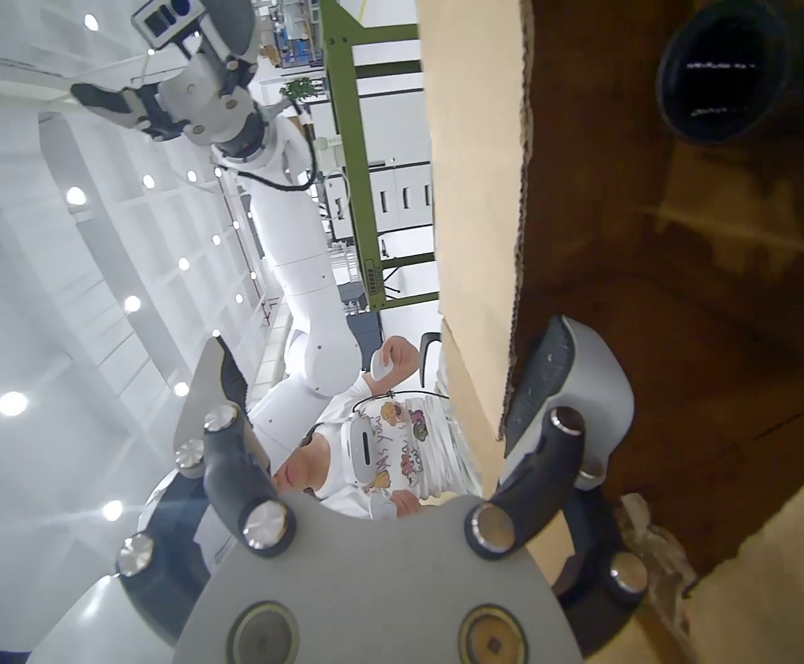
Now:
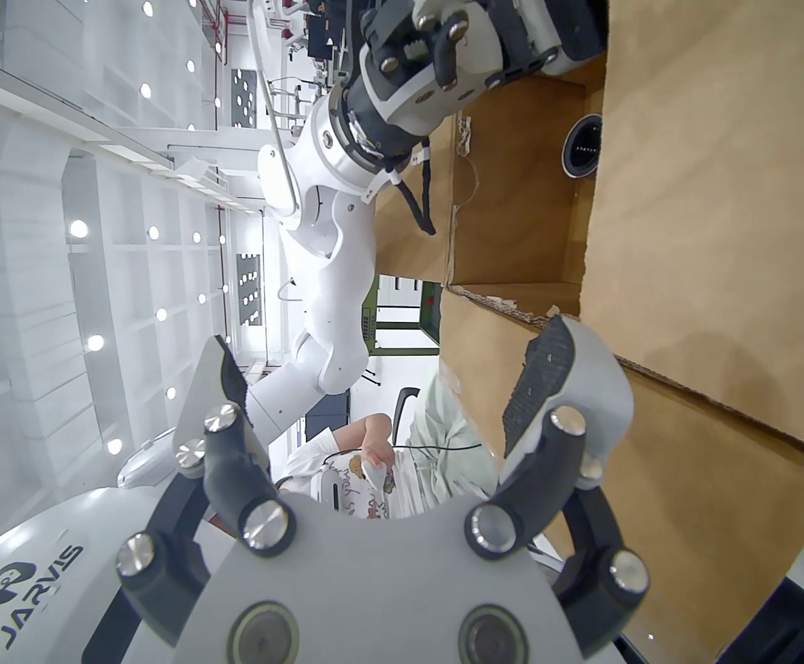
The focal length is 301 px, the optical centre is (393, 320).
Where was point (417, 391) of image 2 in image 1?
[438, 336]
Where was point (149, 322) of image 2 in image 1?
[175, 274]
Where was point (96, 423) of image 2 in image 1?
[159, 373]
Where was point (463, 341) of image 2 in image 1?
[471, 414]
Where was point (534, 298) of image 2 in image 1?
hidden
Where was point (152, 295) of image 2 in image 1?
[169, 246]
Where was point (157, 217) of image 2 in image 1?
[147, 163]
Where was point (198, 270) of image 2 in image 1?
[205, 211]
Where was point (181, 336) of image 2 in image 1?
[209, 280]
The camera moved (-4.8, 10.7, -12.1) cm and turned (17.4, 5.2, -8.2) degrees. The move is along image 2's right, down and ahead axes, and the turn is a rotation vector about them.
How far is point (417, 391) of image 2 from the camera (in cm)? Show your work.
In image 1: (438, 336)
Lens distortion: small
With the camera's turn undone = (438, 336) rotated by (-17.4, -5.2, 8.2) degrees = (403, 436)
Parallax in y = 436 - 391 = 45 px
Pixels from centre = 436 - 320 = 116 px
Depth = (focal length * move down - pixels from centre * move ahead) / parallax = (301 * 10.7 - 116 * (-12.1)) / 45 = (3220.7 - (-1403.6)) / 45 = 4624.3 / 45 = 102.8 cm
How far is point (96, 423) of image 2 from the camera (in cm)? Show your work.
In image 1: (159, 373)
Lens distortion: too large to triangulate
Depth ≈ 399.6 cm
